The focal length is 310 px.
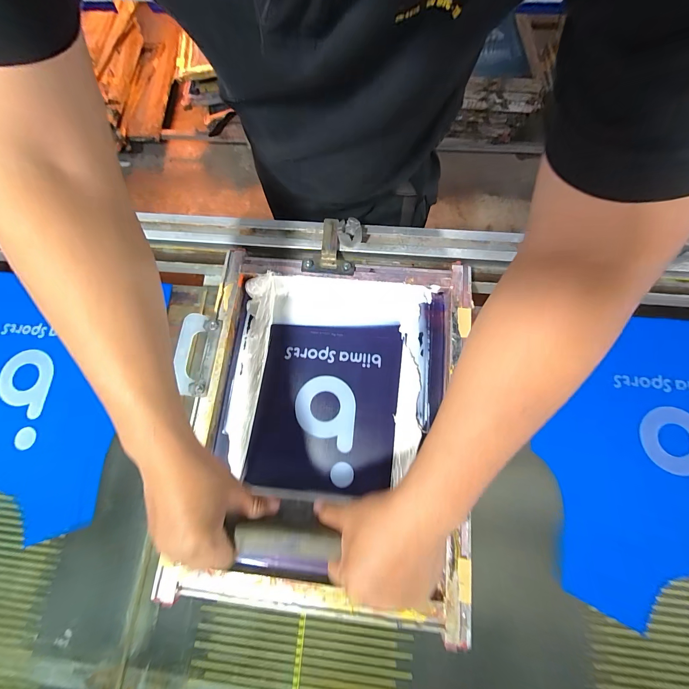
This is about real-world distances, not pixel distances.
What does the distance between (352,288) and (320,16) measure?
32.7 cm

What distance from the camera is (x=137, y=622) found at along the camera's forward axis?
408 mm

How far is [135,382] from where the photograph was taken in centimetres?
24.5

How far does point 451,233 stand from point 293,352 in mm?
326

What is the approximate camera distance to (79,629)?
41.0 cm

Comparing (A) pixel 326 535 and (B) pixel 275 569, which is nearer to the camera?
(A) pixel 326 535

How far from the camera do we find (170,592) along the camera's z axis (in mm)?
391

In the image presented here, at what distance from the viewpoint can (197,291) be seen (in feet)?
1.73

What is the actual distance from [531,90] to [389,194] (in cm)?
108.2

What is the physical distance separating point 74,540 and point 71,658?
139mm

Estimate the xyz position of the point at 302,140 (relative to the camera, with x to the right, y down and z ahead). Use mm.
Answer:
(-44, -217, 327)

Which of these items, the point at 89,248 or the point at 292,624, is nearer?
the point at 89,248

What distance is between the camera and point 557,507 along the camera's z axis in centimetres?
42.4

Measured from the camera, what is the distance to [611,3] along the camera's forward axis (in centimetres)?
14.0

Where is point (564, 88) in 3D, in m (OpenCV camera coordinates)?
(0.119, -0.139, 0.166)

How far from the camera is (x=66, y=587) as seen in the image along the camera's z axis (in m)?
0.42

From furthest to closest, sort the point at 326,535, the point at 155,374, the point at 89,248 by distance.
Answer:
the point at 326,535 → the point at 155,374 → the point at 89,248

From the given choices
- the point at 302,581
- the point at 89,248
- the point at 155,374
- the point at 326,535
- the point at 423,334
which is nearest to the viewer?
the point at 89,248

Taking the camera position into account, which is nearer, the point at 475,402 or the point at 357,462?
the point at 475,402

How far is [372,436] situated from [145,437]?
0.29 meters

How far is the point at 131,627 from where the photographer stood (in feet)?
1.33

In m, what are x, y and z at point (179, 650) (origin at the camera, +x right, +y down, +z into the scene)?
(-0.214, 0.396, 0.397)
